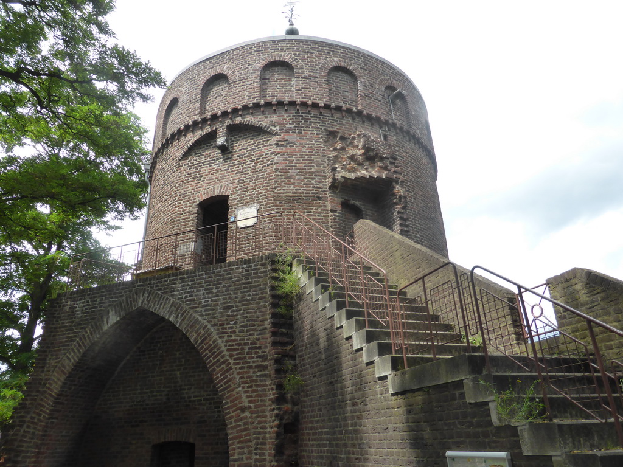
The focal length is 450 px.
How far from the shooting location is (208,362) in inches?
317

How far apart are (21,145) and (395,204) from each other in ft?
31.7

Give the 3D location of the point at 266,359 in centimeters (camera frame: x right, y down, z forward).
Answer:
(-78, 216, 766)

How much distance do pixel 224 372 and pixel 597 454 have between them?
5852mm

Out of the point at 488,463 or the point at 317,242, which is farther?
the point at 317,242

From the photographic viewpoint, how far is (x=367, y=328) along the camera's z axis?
239 inches

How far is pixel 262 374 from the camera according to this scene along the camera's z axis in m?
7.57

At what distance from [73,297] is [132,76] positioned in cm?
504

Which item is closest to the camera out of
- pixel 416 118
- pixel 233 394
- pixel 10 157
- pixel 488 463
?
pixel 488 463

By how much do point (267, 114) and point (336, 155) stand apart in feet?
7.50

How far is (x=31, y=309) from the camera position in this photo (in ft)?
49.8

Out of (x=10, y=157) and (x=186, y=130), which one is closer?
(x=10, y=157)

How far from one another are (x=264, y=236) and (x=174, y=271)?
2429mm

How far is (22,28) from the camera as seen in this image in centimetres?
794

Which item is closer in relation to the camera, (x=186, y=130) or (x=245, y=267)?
(x=245, y=267)

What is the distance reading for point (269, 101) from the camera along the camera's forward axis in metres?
12.6

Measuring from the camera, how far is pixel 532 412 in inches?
153

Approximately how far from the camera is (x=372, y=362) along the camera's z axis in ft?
18.4

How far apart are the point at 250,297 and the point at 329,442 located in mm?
2962

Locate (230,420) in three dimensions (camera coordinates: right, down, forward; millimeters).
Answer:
(-1342, 3115, 7445)

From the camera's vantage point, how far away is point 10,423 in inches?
361

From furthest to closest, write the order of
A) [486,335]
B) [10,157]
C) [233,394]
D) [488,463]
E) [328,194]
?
[328,194] → [10,157] → [233,394] → [486,335] → [488,463]

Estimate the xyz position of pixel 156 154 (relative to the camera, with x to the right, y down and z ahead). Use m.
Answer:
(-5.07, -2.58, 14.66)
